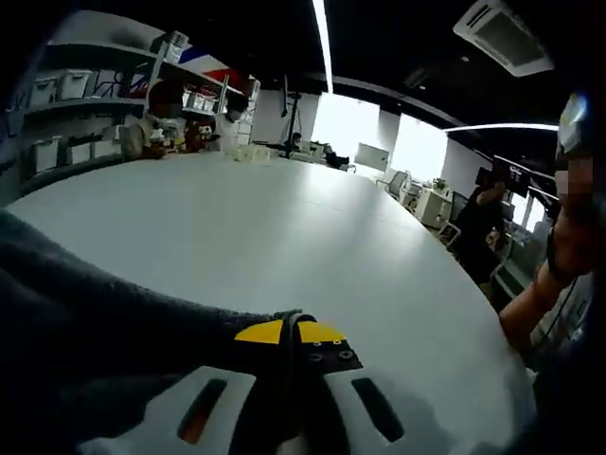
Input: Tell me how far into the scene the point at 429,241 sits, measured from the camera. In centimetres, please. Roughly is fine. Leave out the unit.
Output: 32
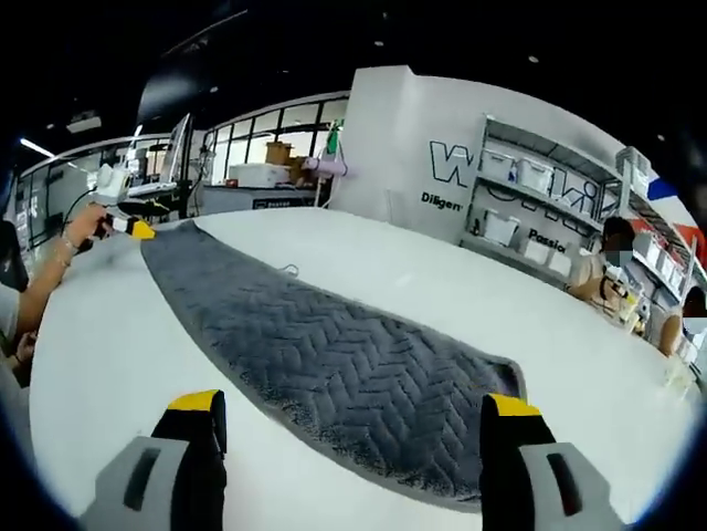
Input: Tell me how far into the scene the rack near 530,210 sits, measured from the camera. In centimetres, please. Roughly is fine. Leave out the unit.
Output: 209
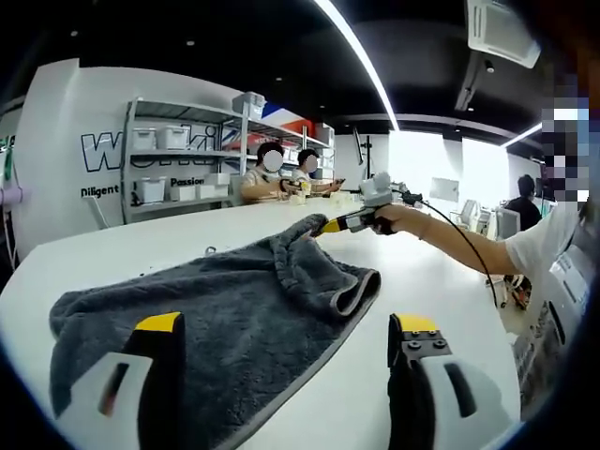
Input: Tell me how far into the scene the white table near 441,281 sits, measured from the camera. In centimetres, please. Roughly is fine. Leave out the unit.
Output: 31
